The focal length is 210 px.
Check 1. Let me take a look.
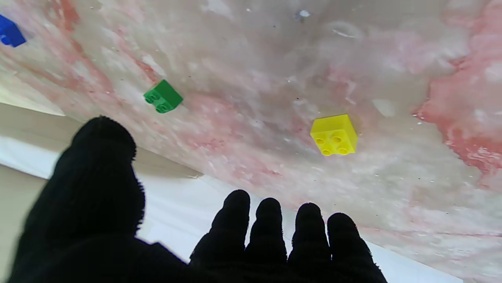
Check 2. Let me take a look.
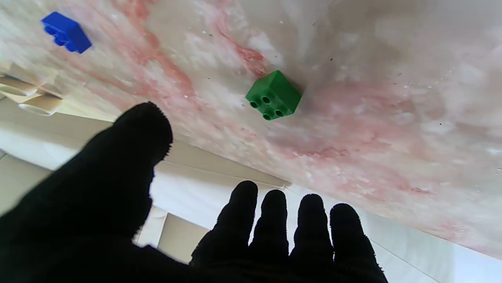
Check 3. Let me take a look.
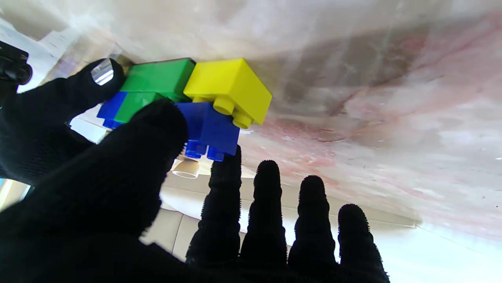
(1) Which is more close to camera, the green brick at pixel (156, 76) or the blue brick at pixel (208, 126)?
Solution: the blue brick
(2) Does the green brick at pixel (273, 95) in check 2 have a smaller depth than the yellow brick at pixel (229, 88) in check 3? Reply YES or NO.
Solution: NO
